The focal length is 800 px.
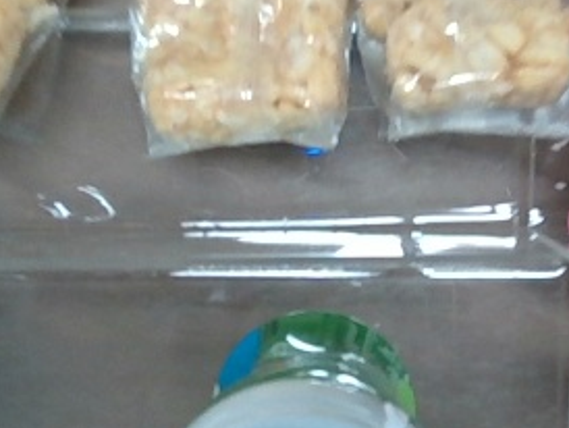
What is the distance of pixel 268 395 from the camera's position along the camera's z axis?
13.6cm

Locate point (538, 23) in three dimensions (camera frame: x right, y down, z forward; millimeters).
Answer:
(81, -61, 250)

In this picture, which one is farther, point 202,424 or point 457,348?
point 457,348

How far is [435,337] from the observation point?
1.009 feet

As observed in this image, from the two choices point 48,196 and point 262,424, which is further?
point 48,196

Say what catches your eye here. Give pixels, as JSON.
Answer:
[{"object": "clear acrylic stand", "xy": [312, 244]}]

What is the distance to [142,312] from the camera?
1.033 feet

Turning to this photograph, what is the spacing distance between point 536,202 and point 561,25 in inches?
3.01

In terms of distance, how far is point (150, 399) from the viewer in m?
0.32

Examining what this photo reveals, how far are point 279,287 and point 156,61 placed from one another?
9.7cm

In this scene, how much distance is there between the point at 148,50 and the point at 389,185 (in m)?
0.10

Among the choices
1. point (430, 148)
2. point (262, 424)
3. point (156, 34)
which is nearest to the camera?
point (262, 424)

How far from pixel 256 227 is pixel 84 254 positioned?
0.219ft

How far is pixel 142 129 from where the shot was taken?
31.1 cm

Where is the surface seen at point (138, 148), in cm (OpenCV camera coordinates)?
(-5.5, -2.5, 31.2)

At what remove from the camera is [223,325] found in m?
0.31

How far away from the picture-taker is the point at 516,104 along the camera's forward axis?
248mm

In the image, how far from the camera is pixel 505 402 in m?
0.31
